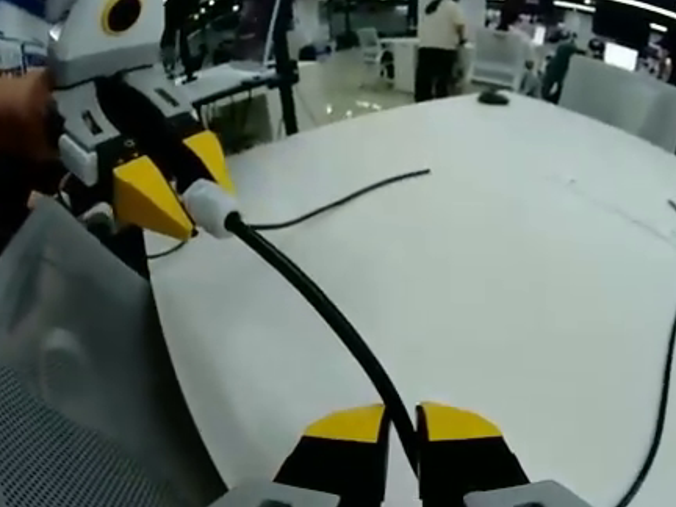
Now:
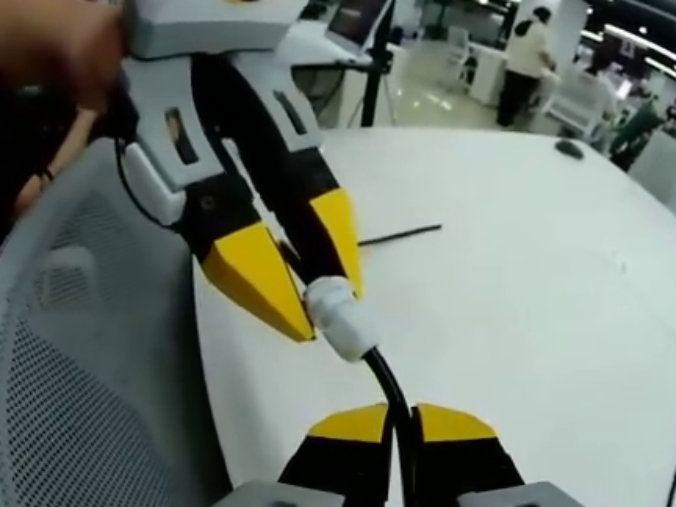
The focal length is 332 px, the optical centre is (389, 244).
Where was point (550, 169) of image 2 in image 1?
[477, 120]
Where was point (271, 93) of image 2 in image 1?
[153, 90]
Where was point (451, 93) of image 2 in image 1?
[376, 92]
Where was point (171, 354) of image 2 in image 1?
[146, 373]
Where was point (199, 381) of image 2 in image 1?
[176, 391]
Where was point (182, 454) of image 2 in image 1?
[171, 463]
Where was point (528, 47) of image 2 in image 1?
[437, 23]
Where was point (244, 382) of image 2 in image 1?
[215, 377]
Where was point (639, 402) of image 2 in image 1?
[630, 292]
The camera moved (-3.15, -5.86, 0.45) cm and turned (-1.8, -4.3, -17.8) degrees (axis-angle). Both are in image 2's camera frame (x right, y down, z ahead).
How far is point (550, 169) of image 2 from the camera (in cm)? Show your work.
Match in image 1: (477, 120)
Lens distortion: too large to triangulate
Estimated depth: about 72.5 cm
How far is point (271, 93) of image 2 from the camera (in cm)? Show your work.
Match in image 1: (153, 90)
Lens distortion: too large to triangulate
Estimated depth: about 13.7 cm
